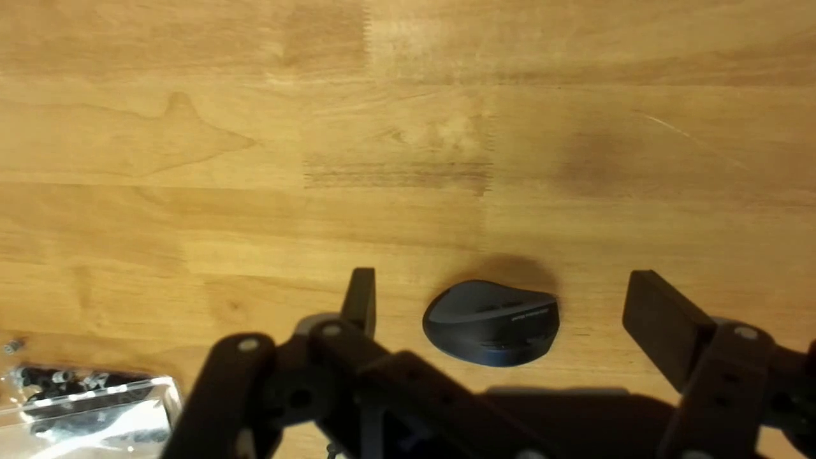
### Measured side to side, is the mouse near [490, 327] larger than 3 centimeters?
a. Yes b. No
a

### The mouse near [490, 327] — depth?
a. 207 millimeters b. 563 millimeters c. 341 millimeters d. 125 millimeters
c

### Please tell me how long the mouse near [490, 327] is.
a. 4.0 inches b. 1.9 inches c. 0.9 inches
a

